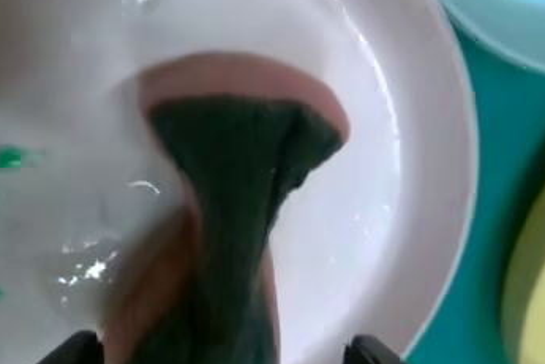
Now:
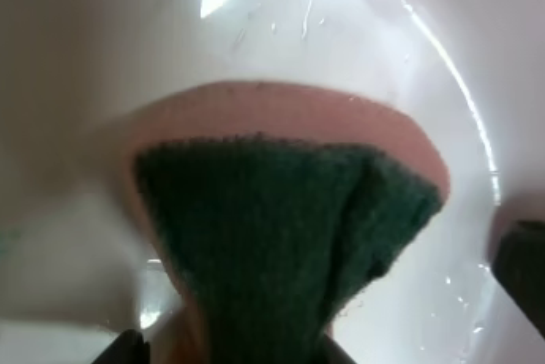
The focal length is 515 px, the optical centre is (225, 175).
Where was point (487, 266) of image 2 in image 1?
[388, 207]
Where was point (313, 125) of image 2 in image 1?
[268, 89]
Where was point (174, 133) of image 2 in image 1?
[168, 86]
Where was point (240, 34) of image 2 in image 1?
[222, 17]
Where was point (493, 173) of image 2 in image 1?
[396, 136]
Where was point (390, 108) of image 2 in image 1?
[318, 78]
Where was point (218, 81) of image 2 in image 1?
[202, 50]
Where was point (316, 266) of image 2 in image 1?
[263, 185]
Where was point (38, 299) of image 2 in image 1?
[54, 204]
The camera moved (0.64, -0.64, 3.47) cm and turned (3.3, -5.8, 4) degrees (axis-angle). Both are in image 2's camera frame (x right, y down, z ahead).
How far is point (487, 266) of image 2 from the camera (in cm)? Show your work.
Match in image 1: (388, 207)
Lens distortion: small
Corrected for the turn = (388, 207) rotated by (-3.3, 5.8, -4) degrees = (451, 225)
Disparity in y = 225 - 266 = -41 px
Pixels from centre = 225 - 175 = 50 px
Depth = (focal length * move down - pixels from centre * move ahead) / disparity = (515 * (-0.64) - 50 * 3.47) / (-41) = (-329.6 - 173.5) / (-41) = -503.1 / (-41) = 12.3 cm
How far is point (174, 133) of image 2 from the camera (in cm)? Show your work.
Match in image 1: (168, 86)
Lens distortion: small
Corrected for the turn = (168, 86) rotated by (-3.3, 5.8, -4) degrees = (216, 119)
Disparity in x = 216 - 174 = 42 px
Pixels from centre = 216 - 225 = -9 px
Depth = (focal length * move right - pixels from centre * move ahead) / disparity = (515 * 0.64 - (-9) * 3.47) / 42 = (329.6 - (-31.23)) / 42 = 360.83 / 42 = 8.6 cm
